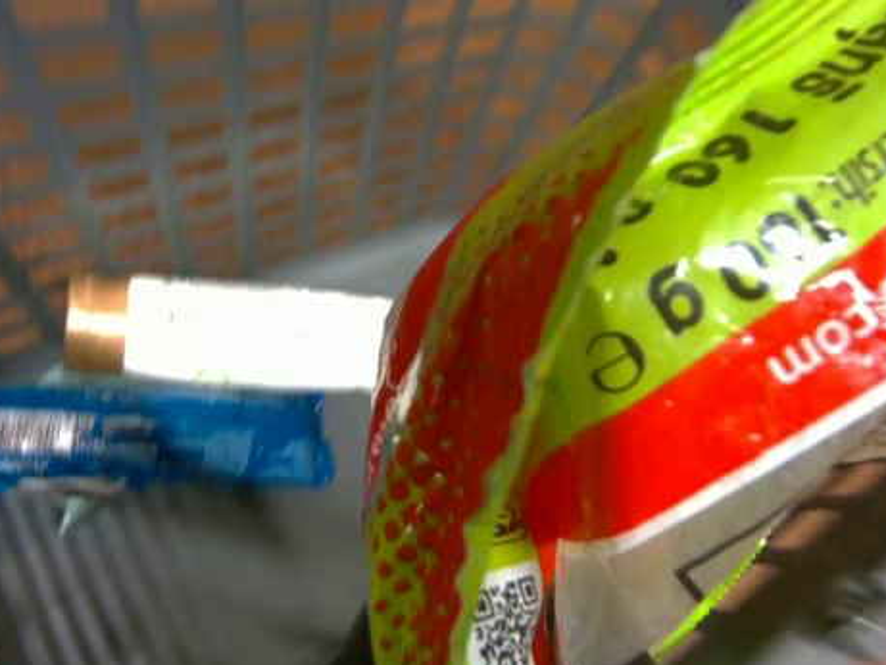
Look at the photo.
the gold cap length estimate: 4.7 centimetres
